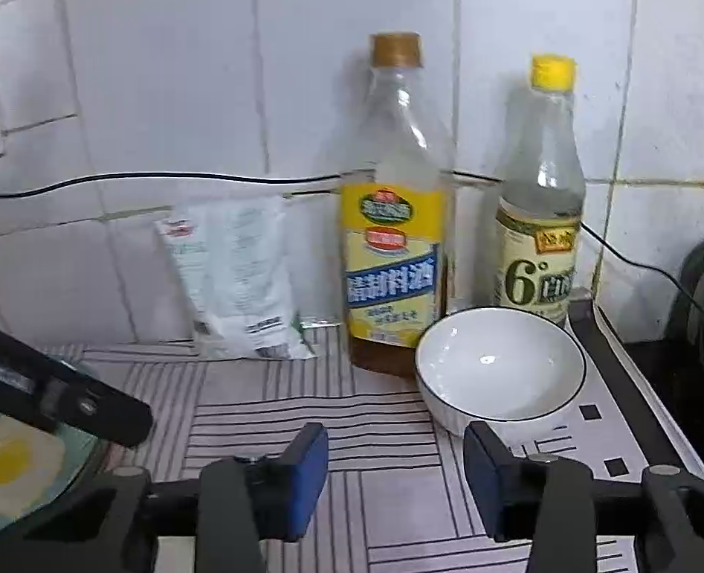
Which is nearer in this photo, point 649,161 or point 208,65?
point 208,65

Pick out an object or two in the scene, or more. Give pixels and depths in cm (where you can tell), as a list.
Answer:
- cable (141, 175)
- small white bowl (502, 366): 40.9 cm
- white packet (239, 280): 42.9 cm

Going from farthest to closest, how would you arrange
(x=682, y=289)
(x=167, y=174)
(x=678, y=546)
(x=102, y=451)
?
(x=682, y=289), (x=167, y=174), (x=102, y=451), (x=678, y=546)

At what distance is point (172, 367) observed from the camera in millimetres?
469

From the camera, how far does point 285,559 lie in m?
0.306

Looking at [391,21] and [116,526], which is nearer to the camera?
[116,526]

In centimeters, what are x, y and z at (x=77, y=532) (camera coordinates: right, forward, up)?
(-4.6, 7.5, -3.9)

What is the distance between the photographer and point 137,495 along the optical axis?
80mm

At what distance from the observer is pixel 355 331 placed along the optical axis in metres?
0.441

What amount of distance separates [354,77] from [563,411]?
11.38 inches

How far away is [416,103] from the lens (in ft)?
1.189

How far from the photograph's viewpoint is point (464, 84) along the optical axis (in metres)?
0.412

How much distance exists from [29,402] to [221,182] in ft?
1.052

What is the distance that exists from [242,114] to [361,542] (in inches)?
12.82

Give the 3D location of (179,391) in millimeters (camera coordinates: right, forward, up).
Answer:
(-148, 444, -87)

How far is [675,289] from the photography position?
0.524 m

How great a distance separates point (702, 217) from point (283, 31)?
445 millimetres

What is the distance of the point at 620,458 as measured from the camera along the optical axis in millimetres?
351
